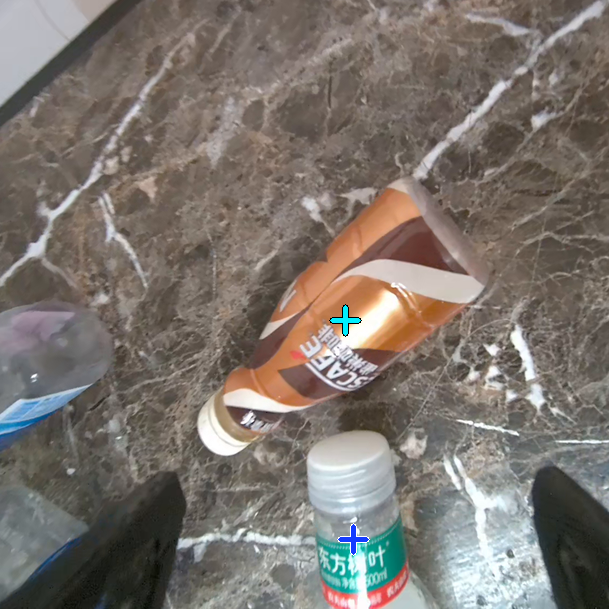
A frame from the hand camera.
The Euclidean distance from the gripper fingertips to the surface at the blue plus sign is 0.078m.
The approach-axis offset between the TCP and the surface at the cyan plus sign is 0.060m.
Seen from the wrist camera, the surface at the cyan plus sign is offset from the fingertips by 0.003m to the left.
